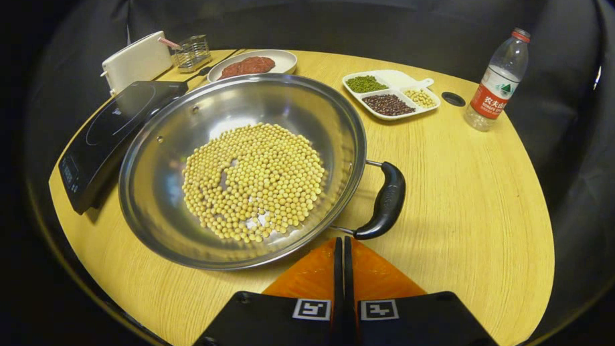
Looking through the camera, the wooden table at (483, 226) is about 189 mm away.
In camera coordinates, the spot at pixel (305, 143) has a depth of 267 mm.
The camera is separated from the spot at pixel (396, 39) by 432 mm.
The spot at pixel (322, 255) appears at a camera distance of 127 mm.
